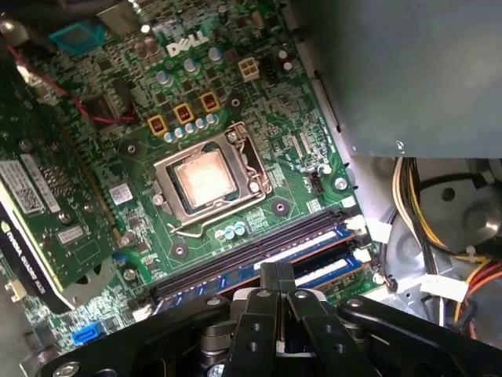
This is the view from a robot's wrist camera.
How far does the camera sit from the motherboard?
The camera is 20.0cm from the motherboard.

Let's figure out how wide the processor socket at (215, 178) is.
About 7.0cm, judging by the image.

